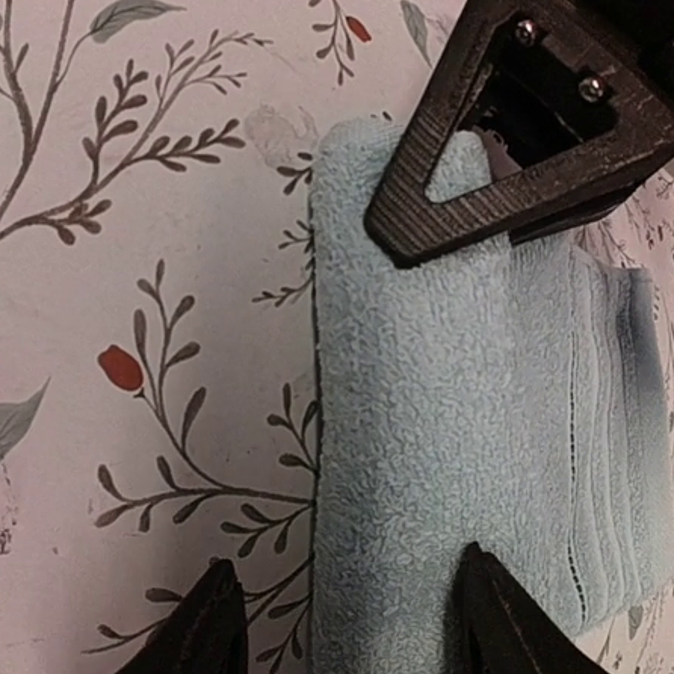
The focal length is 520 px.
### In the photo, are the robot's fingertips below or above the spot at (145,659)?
Above.

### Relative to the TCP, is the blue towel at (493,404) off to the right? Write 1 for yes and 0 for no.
1

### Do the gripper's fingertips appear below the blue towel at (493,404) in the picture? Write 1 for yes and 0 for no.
1.

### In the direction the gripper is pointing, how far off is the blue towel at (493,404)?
3.0 cm forward.

